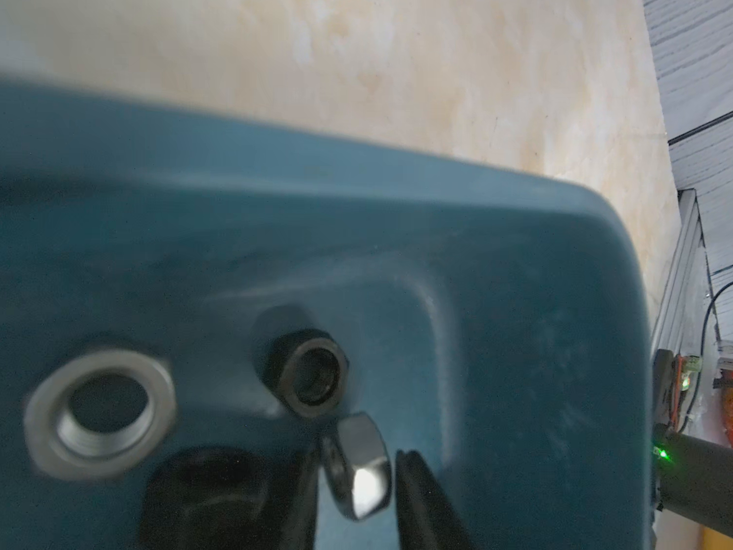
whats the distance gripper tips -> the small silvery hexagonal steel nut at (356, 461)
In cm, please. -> Around 1.5 centimeters, I'd say.
